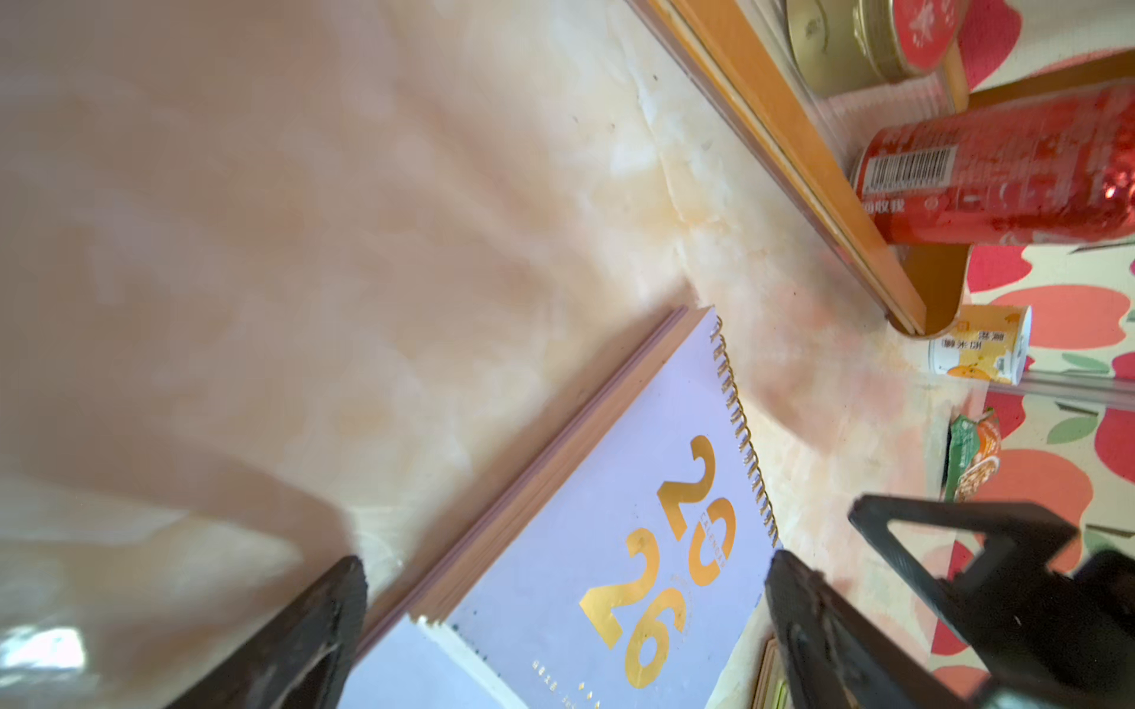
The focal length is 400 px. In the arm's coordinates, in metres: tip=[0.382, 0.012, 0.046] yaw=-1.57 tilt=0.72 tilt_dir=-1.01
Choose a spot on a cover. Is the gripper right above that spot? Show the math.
Cover: pixel (552, 584)
Where the gripper would land: (518, 532)
Error right in the picture ≈ 0.012 m
Error up in the picture ≈ -0.020 m
Picture right, in the arm's axes = (cos(yaw), sin(yaw)) = (cos(-1.57), sin(-1.57)) = (0.001, -1.000)
Picture up, in the arm's axes = (-sin(yaw), cos(yaw)) = (1.000, 0.001)
Move = error right × picture right + error up × picture up = 0.012 × (0.001, -1.000) + (-0.020) × (1.000, 0.001) = (-0.020, -0.012) m
Goal = tip + move = (0.382, 0.012) + (-0.020, -0.012) = (0.362, 0.000) m
Distance to move = √((-0.020)² + (-0.012)²) = 0.023 m
Lined up (within 0.02 m)? 0.023 ≥ 0.02, so no
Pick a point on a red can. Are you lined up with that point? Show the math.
Red can: pixel (995, 172)
Where the gripper would land: (518, 532)
Error right in the picture ≈ 0.229 m
Error up in the picture ≈ 0.115 m
Picture right, in the arm's axes = (cos(yaw), sin(yaw)) = (cos(-1.57), sin(-1.57)) = (0.001, -1.000)
Picture up, in the arm's axes = (-sin(yaw), cos(yaw)) = (1.000, 0.001)
Move = error right × picture right + error up × picture up = 0.229 × (0.001, -1.000) + 0.115 × (1.000, 0.001) = (0.115, -0.229) m
Goal = tip + move = (0.382, 0.012) + (0.115, -0.229) = (0.497, -0.217) m
Distance to move = √(0.115² + (-0.229)²) = 0.256 m
Lined up (within 0.02 m)? 0.256 ≥ 0.02, so no
